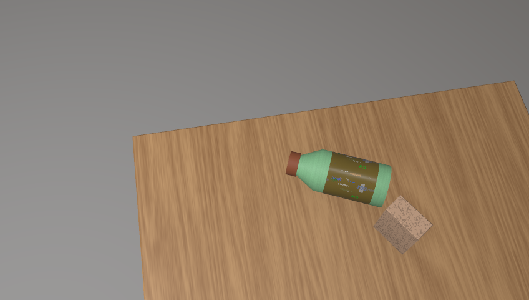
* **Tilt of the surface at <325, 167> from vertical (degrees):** 79°
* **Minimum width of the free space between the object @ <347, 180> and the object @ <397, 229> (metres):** 0.008 m
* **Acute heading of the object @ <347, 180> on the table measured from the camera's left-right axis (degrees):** 15°
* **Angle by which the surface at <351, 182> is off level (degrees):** 35°
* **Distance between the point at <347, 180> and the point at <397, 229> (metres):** 0.079 m
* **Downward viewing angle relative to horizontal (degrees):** 66°
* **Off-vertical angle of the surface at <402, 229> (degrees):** 1°
